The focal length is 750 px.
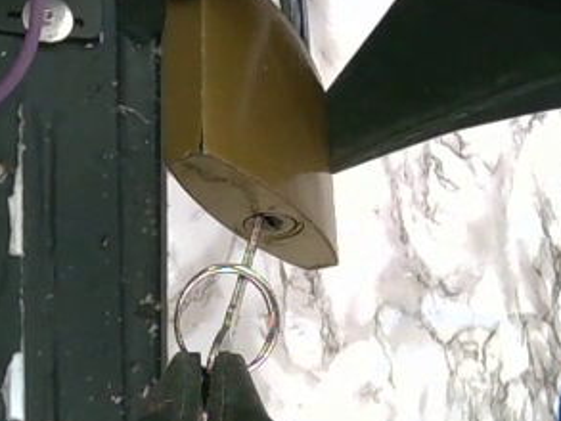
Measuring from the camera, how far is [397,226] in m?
0.54

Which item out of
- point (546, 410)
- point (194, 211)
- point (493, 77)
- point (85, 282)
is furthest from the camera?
point (546, 410)

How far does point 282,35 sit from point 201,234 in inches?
12.48

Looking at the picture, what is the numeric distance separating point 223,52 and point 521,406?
18.81 inches

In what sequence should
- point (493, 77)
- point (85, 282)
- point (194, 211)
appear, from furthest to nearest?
1. point (194, 211)
2. point (85, 282)
3. point (493, 77)

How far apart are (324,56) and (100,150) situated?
0.17 metres

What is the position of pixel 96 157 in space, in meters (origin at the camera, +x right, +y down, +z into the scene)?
(-0.115, -0.032, 0.468)

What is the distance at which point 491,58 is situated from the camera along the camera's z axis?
0.624 feet

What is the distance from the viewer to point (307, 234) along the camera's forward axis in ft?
0.56

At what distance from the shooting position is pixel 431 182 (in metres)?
0.55

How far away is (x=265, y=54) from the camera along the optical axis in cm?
16.5

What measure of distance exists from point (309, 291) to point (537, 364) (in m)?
0.19

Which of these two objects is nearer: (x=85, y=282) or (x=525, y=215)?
(x=85, y=282)

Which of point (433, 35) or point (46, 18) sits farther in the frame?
point (46, 18)

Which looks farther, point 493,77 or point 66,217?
point 66,217

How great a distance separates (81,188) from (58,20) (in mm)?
104

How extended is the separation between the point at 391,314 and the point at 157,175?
18.7cm

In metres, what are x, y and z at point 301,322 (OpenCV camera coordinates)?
(0.014, 0.075, 0.499)

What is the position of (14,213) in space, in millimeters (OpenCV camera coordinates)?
(-158, 2, 440)

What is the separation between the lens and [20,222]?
441 mm

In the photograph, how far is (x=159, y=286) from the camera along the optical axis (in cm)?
47.4

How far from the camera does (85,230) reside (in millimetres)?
458

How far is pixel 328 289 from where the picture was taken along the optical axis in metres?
0.51
